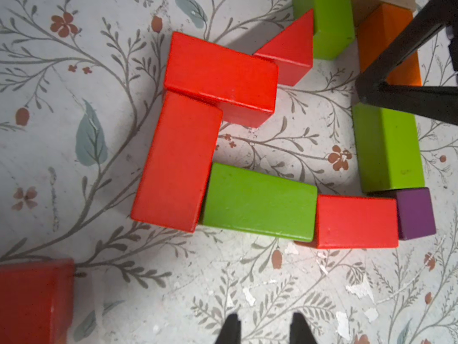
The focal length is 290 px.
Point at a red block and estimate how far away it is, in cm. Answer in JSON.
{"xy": [230, 79], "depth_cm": 15.1}
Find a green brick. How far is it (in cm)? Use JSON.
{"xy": [259, 203], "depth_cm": 14.6}
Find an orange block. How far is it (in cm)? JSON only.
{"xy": [378, 31], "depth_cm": 20.7}
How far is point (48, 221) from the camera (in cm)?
13.8
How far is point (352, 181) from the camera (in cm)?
20.6
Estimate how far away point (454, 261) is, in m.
0.23
